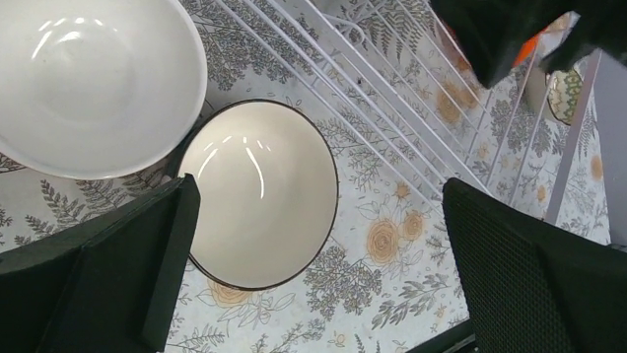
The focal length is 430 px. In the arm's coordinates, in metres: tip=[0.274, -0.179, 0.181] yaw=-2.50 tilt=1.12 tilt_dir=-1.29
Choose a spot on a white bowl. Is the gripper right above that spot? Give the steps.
White bowl: at (76, 52)
Spot straight below the gripper: (171, 181)
Offset right in the image ≈ -0.064 m
Offset up in the image ≈ 0.075 m
Image right, in the arm's axes = (cos(yaw), sin(yaw)) = (cos(-2.50), sin(-2.50)) = (-0.801, -0.598)
Image up, in the arm's axes = (-sin(yaw), cos(yaw)) = (0.598, -0.801)
Move = offset right * image right + offset up * image up = -0.064 * (-0.801, -0.598) + 0.075 * (0.598, -0.801) = (0.096, -0.022) m
New position = tip + move = (0.274, -0.179) + (0.096, -0.022) = (0.370, -0.201) m
Length of the move = sqrt(0.096^2 + (-0.022)^2) = 0.098 m
Lined up (within 0.02 m)? 0.098 >= 0.02, so no
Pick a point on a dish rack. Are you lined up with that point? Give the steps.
Dish rack: at (357, 40)
Spot straight below the gripper: (171, 181)
Offset right in the image ≈ 0.162 m
Offset up in the image ≈ 0.130 m
Image right, in the arm's axes = (cos(yaw), sin(yaw)) = (cos(-2.50), sin(-2.50)) = (-0.801, -0.598)
Image up, in the arm's axes = (-sin(yaw), cos(yaw)) = (0.598, -0.801)
Move = offset right * image right + offset up * image up = 0.162 * (-0.801, -0.598) + 0.130 * (0.598, -0.801) = (-0.052, -0.201) m
New position = tip + move = (0.274, -0.179) + (-0.052, -0.201) = (0.222, -0.380) m
Length of the move = sqrt((-0.052)^2 + (-0.201)^2) = 0.208 m
Lined up (within 0.02 m)? 0.208 >= 0.02, so no
